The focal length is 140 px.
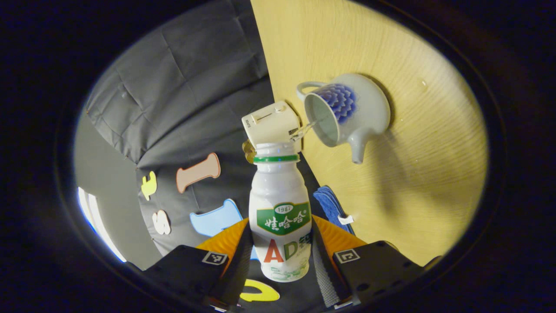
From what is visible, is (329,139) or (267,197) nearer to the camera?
(267,197)

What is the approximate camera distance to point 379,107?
97mm

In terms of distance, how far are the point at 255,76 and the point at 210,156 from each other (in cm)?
53.9

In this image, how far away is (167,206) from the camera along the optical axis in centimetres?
63.0

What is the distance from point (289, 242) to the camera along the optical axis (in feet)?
0.340

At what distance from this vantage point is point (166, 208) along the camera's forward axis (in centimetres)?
62.6

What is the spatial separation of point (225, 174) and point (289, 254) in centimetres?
61.3

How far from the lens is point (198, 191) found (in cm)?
64.0

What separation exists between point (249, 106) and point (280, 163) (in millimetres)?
722

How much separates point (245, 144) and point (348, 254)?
0.482 metres

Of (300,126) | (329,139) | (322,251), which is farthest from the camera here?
(300,126)

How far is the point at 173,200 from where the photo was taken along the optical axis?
63.9 centimetres

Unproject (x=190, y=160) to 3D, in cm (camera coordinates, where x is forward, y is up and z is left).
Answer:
(70.9, -1.4, 52.4)

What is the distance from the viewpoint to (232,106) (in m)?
0.710

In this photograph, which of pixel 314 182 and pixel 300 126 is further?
pixel 314 182

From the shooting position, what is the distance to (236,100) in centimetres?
69.5

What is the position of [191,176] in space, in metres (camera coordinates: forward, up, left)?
(0.674, -0.114, 0.493)

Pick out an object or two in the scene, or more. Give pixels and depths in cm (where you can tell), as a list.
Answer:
- open teapot (347, 115): 10.4 cm
- table (412, 182)
- bottle (280, 213): 10.2 cm
